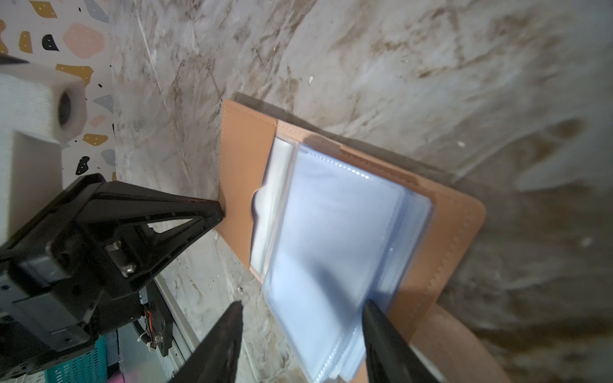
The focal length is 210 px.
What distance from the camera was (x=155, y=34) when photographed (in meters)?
0.255

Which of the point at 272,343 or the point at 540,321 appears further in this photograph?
the point at 272,343

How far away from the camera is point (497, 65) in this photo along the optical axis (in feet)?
0.223

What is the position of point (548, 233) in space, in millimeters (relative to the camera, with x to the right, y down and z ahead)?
(73, 12, 64)

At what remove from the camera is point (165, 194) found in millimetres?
148

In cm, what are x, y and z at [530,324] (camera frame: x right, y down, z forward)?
(7.2, 3.9, 6.8)

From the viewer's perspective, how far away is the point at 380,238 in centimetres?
8.9

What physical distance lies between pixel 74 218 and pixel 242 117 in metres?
0.107

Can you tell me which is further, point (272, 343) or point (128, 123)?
point (128, 123)

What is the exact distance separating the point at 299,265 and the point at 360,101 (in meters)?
0.085

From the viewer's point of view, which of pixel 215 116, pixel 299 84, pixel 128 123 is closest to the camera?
pixel 299 84

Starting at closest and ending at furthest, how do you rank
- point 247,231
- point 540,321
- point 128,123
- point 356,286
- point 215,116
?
point 540,321 < point 356,286 < point 247,231 < point 215,116 < point 128,123

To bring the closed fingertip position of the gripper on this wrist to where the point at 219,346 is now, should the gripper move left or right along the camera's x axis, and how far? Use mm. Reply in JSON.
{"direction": "left", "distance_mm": 27}

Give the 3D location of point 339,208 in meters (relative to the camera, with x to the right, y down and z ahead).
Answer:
(0.017, 0.008, 0.101)

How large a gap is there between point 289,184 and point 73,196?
0.132 metres

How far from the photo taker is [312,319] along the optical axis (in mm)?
117

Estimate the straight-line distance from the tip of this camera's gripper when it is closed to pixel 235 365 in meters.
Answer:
0.033

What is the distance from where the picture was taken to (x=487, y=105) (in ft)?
0.230

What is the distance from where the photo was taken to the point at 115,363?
2.200 ft

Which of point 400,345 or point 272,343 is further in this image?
point 272,343

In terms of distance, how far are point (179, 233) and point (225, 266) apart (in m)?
0.050

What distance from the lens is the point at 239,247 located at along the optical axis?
16.6 cm

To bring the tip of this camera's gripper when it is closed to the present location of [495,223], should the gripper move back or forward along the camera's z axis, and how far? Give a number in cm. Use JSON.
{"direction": "back", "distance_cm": 2.4}

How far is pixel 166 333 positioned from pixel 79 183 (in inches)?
9.99

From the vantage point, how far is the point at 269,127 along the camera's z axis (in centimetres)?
13.2

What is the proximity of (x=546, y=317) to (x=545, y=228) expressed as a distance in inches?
1.01

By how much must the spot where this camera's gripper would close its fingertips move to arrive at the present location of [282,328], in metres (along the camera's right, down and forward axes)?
(-0.014, 0.034, 0.046)
